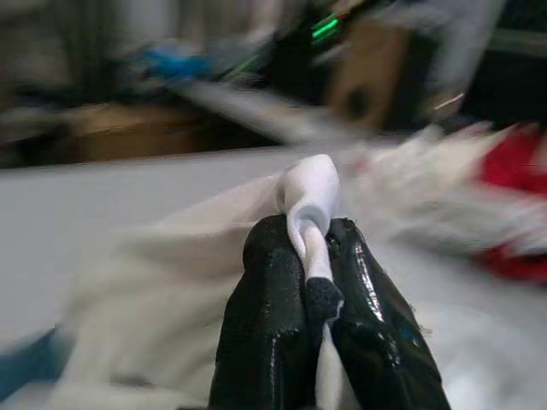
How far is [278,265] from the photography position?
0.066m

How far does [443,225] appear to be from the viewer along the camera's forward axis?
0.502 meters

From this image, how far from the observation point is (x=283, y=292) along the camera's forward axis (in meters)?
0.061

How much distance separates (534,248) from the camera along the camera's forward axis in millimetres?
438

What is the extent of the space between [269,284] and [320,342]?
1.3 centimetres

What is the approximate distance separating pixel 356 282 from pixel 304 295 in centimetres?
1.0

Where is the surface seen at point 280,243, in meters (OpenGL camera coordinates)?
(0.001, -0.007, -0.071)

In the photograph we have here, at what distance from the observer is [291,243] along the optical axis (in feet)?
0.237

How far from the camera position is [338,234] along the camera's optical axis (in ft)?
0.247

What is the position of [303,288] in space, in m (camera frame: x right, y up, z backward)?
(0.005, -0.015, -0.064)

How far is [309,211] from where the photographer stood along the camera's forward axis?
0.079 m

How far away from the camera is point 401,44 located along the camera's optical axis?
0.954 meters

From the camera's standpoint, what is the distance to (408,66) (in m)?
1.013

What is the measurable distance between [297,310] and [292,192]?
0.117 feet

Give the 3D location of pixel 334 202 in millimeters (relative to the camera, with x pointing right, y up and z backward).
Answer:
(15, 2, -89)
